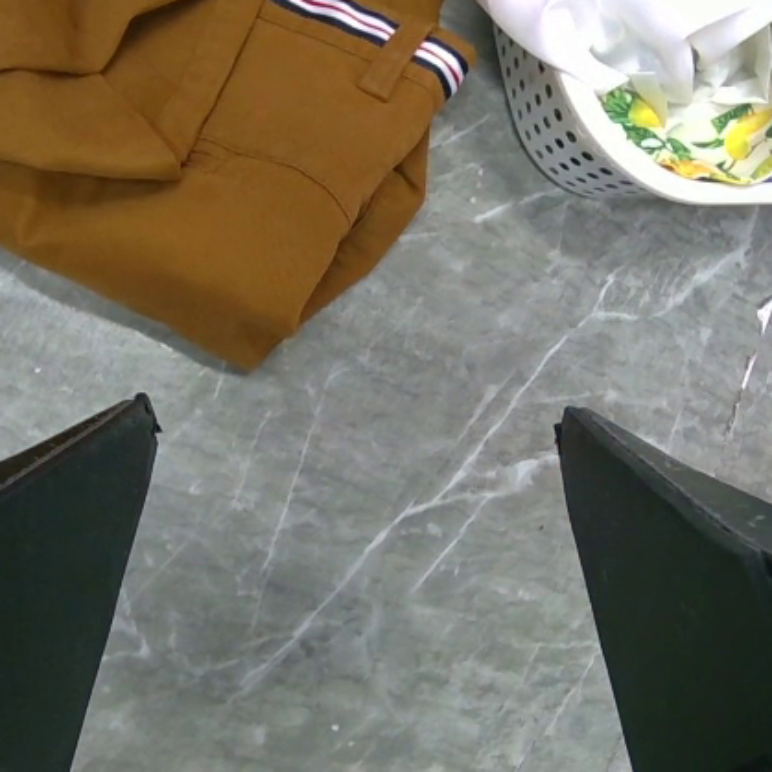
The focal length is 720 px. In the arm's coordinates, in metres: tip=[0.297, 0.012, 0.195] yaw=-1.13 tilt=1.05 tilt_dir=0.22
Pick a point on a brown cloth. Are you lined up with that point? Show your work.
Brown cloth: at (113, 54)
Spot straight below the gripper: (224, 423)
Offset right in the picture ≈ -0.055 m
Offset up in the picture ≈ 0.135 m
Picture right, in the arm's axes = (cos(yaw), sin(yaw)) = (cos(-1.13), sin(-1.13)) = (0.427, -0.904)
Picture up, in the arm's axes = (-sin(yaw), cos(yaw)) = (0.904, 0.427)
Move = offset right × picture right + offset up × picture up = -0.055 × (0.427, -0.904) + 0.135 × (0.904, 0.427) = (0.099, 0.107) m
Target = tip + move = (0.297, 0.012) + (0.099, 0.107) = (0.396, 0.119) m
Distance to move = √(0.099² + 0.107²) = 0.146 m
Lined up (within 0.02 m)? 0.146 ≥ 0.02, so no
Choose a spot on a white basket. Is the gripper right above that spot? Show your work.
White basket: at (590, 146)
Spot straight below the gripper: (224, 423)
Offset right in the picture ≈ 0.138 m
Offset up in the picture ≈ 0.119 m
Picture right, in the arm's axes = (cos(yaw), sin(yaw)) = (cos(-1.13), sin(-1.13)) = (0.427, -0.904)
Picture up, in the arm's axes = (-sin(yaw), cos(yaw)) = (0.904, 0.427)
Move = offset right × picture right + offset up × picture up = 0.138 × (0.427, -0.904) + 0.119 × (0.904, 0.427) = (0.167, -0.074) m
Target = tip + move = (0.297, 0.012) + (0.167, -0.074) = (0.464, -0.062) m
Distance to move = √(0.167² + (-0.074)²) = 0.183 m
Lined up (within 0.02 m)? 0.183 ≥ 0.02, so no
